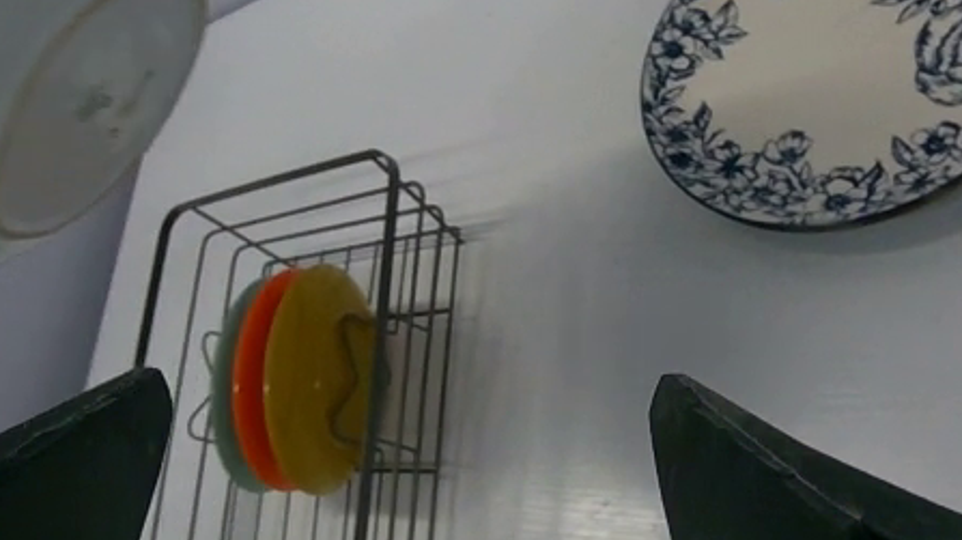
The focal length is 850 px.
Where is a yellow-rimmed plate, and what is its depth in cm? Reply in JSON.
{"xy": [321, 343], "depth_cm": 52.3}
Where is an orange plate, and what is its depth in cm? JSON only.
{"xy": [250, 360], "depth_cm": 50.6}
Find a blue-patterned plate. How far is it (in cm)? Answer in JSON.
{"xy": [876, 33], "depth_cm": 44.5}
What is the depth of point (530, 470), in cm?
51.6
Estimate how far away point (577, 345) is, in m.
0.524
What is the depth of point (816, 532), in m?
0.084
